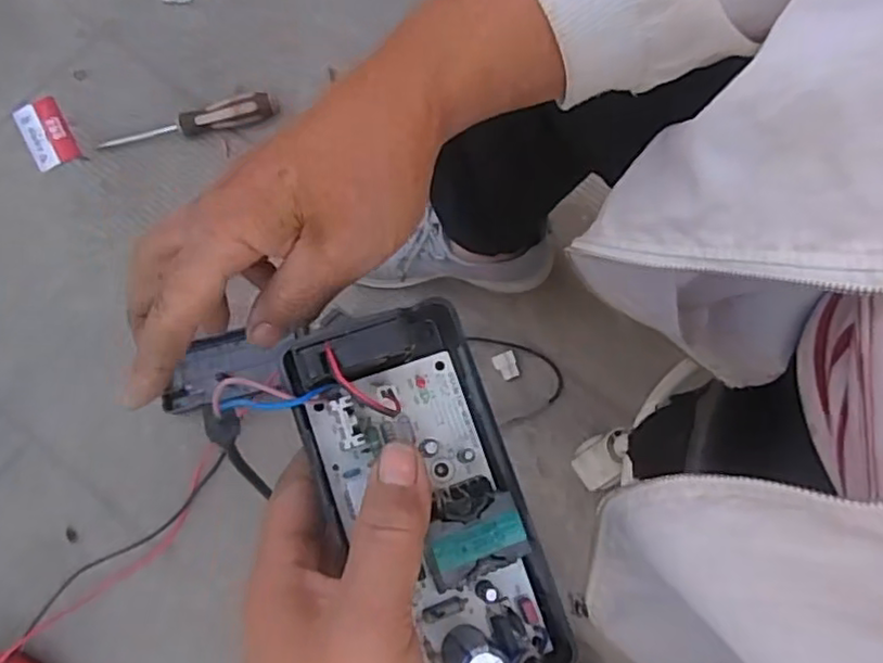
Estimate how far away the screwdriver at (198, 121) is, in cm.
79.5
